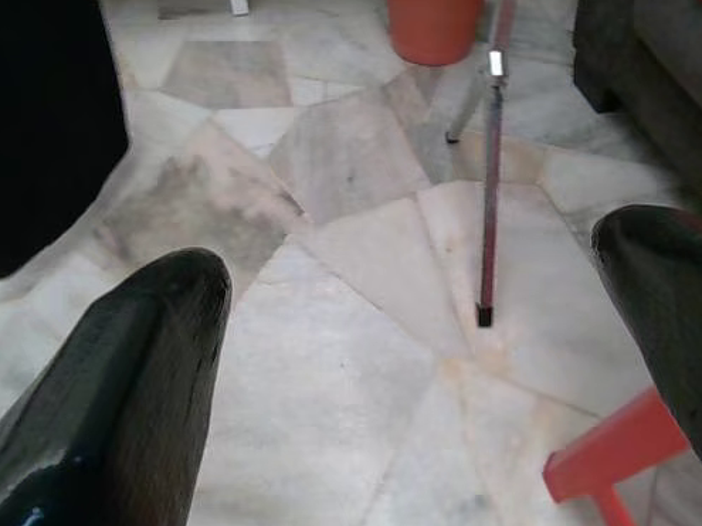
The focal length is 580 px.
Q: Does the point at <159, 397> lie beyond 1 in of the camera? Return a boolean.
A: true
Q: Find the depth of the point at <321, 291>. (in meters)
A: 0.904
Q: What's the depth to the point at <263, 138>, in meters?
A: 1.122
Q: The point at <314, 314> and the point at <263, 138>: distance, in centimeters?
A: 41.9
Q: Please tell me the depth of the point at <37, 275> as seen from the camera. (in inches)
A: 37.3
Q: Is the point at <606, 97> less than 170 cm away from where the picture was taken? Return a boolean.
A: true
